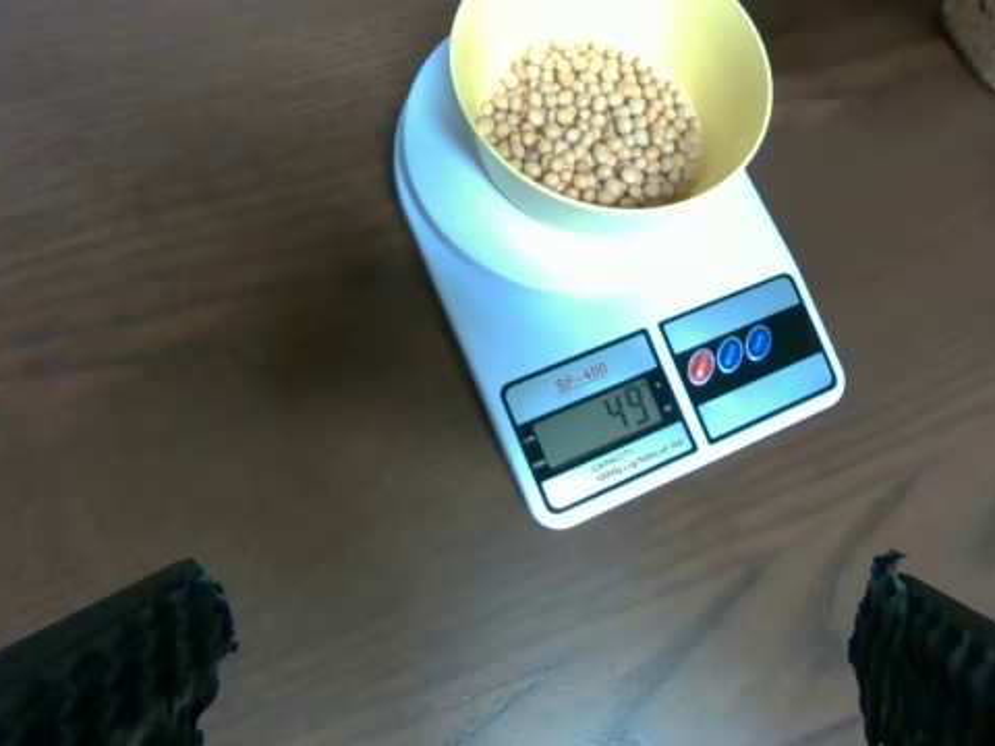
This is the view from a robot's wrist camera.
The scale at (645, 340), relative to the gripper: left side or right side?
right
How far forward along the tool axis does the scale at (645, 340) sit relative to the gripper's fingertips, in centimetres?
18.7 cm
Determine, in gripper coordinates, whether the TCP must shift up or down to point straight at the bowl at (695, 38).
up
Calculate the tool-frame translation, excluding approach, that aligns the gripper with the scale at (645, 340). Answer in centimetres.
4.1 cm to the right, then 3.9 cm down
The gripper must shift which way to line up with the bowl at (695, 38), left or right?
right
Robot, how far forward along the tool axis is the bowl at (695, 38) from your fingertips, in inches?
9.3 in
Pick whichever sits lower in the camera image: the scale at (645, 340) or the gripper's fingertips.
the gripper's fingertips
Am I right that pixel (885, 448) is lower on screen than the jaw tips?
no
